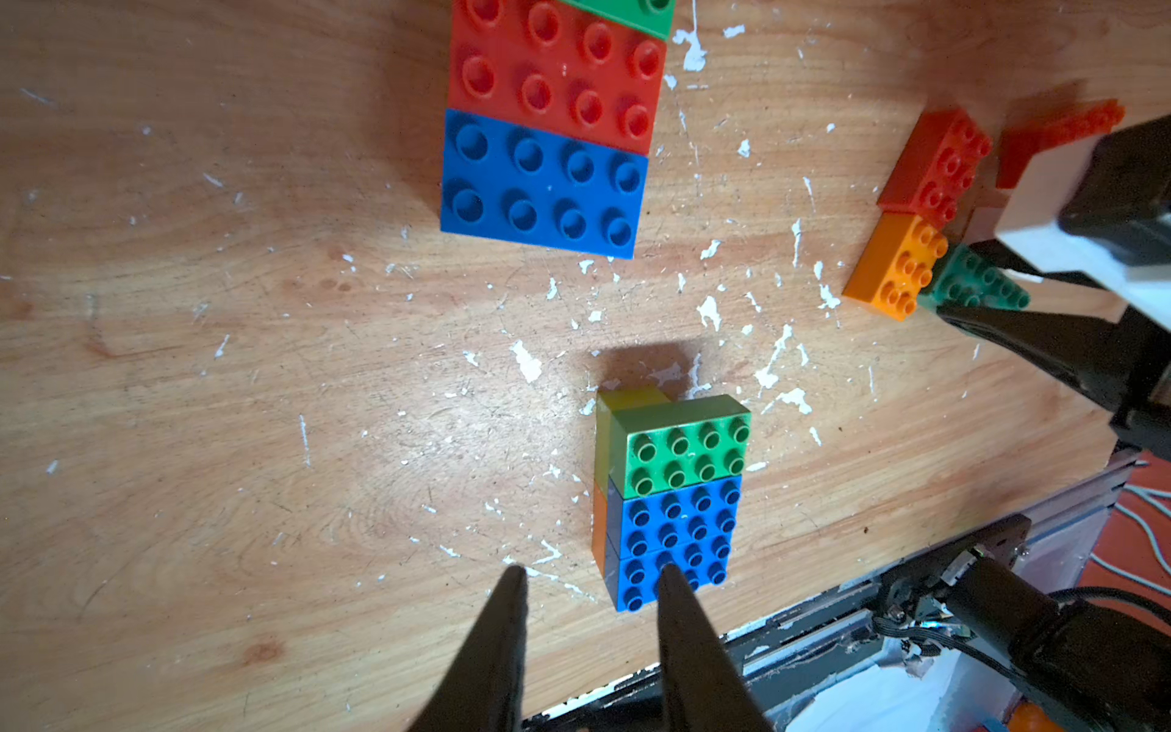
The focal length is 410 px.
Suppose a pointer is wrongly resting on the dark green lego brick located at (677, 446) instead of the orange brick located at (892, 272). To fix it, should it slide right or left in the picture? right
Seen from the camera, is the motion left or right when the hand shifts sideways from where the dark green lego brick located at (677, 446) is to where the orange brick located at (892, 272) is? right
